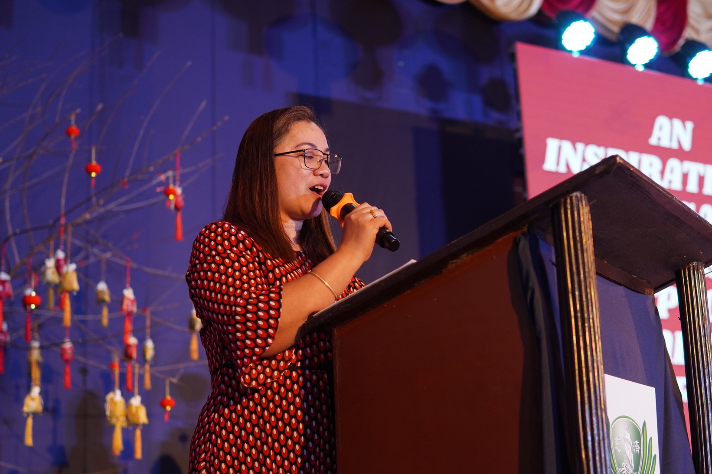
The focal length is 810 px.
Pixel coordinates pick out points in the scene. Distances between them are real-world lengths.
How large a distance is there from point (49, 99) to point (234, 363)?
2.97 metres

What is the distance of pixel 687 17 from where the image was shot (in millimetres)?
5676

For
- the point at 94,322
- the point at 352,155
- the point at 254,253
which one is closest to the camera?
the point at 254,253

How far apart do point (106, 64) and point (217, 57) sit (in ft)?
1.94

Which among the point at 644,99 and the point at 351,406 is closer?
the point at 351,406

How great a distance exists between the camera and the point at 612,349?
47.1 inches

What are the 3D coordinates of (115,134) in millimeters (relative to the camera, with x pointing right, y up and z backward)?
(-1183, 505, -3997)

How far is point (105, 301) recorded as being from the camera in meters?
3.42

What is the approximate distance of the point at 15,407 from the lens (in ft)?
11.6

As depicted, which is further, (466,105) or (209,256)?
(466,105)

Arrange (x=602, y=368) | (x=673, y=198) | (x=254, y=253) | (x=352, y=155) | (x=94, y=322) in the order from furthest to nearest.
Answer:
(x=352, y=155) > (x=94, y=322) > (x=254, y=253) > (x=673, y=198) > (x=602, y=368)

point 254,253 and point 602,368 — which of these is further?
point 254,253

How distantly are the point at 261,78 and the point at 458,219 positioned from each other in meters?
1.46

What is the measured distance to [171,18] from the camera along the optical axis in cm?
426

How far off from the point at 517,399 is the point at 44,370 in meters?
3.04

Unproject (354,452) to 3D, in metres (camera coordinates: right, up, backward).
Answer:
(0.00, -0.31, -1.16)

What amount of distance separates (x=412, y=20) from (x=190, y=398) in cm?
266

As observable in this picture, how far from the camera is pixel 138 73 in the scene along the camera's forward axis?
412 cm

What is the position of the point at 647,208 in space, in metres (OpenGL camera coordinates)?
(0.43, 0.04, -1.19)

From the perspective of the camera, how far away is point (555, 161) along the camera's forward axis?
14.7 feet

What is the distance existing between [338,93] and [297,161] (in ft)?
10.3

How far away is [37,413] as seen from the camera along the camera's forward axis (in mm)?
3297

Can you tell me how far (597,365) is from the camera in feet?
3.28
